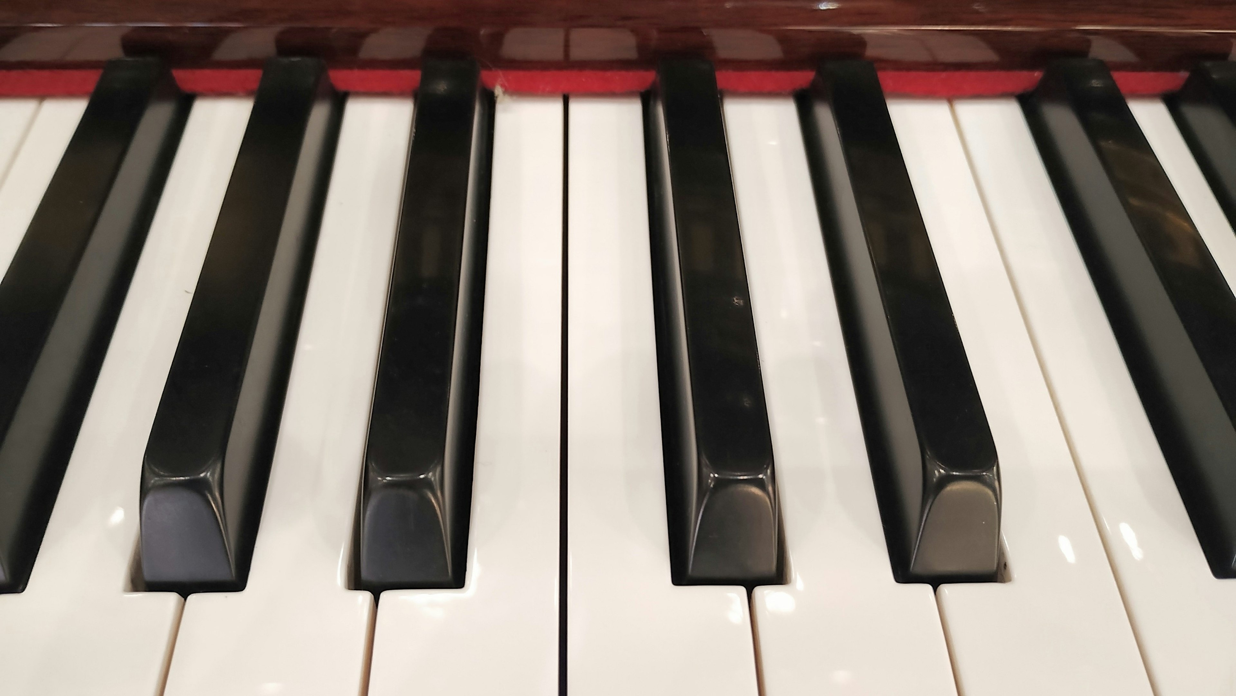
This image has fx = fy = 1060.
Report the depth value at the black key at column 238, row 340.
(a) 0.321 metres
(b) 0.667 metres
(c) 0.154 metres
c
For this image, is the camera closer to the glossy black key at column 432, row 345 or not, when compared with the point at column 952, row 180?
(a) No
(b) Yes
b
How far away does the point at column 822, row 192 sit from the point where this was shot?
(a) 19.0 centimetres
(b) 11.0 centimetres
a
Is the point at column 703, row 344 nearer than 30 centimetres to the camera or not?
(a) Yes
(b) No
a
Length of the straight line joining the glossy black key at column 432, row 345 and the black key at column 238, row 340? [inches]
1.1 inches.
